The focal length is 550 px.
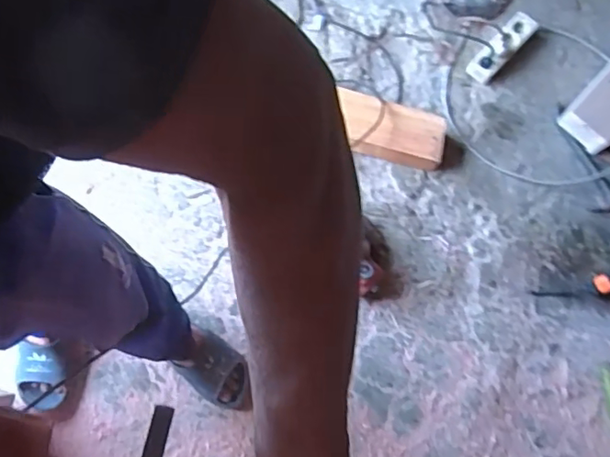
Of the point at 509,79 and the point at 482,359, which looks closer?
the point at 482,359

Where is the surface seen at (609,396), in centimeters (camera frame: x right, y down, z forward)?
(66.9, 37.6, 128.3)

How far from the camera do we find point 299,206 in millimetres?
241

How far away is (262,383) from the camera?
314 millimetres

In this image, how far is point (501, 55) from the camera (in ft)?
4.677

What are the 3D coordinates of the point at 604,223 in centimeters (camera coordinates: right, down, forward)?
(70.2, -0.9, 138.7)

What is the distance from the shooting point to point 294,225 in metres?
0.247

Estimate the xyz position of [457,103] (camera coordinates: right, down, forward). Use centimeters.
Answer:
(37.8, -31.2, 144.8)

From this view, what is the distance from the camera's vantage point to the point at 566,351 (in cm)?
129.0

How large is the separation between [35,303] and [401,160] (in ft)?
3.324

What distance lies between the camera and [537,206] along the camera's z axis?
1.387m

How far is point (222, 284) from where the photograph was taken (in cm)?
126.7

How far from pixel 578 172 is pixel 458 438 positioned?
0.695m

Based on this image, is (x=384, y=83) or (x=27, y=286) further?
(x=384, y=83)

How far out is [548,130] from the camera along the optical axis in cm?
142.9

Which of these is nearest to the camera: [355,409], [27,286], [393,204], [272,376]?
[272,376]

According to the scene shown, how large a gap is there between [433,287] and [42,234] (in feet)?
3.261

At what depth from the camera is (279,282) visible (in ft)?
0.868

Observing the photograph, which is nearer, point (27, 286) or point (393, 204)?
point (27, 286)

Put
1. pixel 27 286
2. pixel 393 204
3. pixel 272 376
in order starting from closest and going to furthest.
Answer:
1. pixel 272 376
2. pixel 27 286
3. pixel 393 204

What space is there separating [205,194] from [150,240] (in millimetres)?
170

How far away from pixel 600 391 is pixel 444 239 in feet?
1.546

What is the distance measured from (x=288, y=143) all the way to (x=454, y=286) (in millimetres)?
1162
